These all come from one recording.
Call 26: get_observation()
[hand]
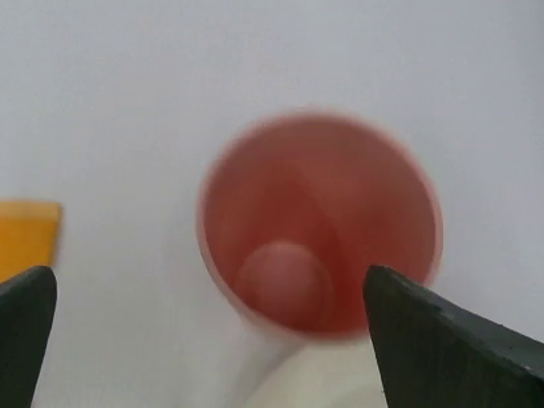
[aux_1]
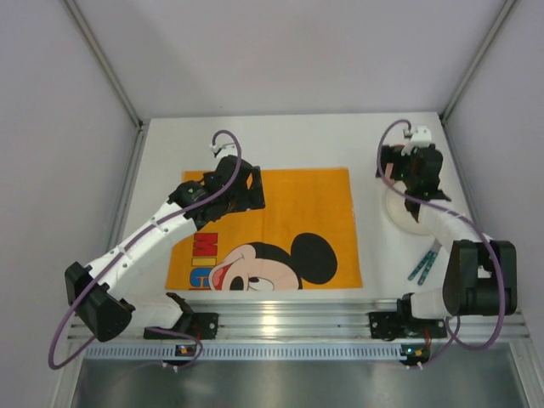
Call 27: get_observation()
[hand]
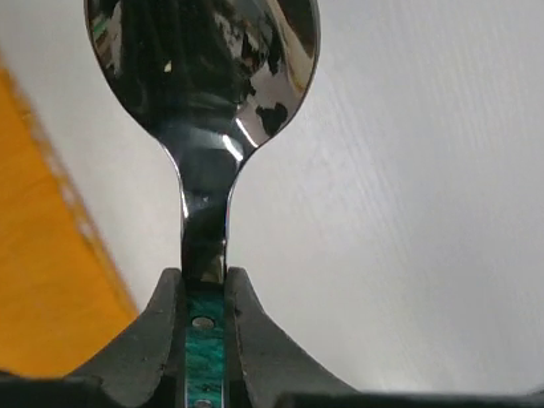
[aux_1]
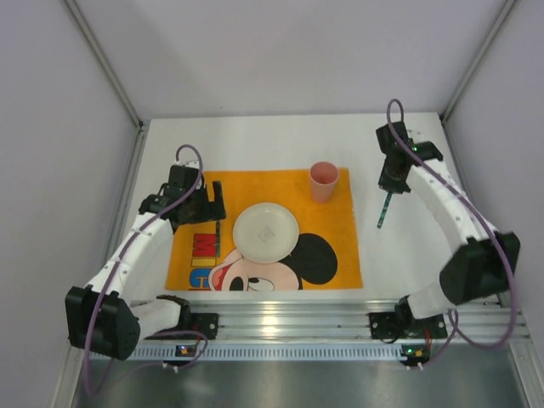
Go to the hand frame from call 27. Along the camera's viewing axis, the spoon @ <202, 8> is 11.1 cm out.
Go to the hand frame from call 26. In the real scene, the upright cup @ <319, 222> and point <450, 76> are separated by 15.2 cm, point to point.
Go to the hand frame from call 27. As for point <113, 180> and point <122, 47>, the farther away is point <113, 180>.
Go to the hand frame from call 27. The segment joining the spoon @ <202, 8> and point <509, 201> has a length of 29.0 cm.
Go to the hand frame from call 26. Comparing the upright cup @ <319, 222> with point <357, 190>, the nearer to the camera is point <357, 190>.
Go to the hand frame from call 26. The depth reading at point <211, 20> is 35.3 cm.
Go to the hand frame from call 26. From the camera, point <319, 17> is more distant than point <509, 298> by 6.0 cm.
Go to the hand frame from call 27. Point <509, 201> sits 34.6 cm from the camera.
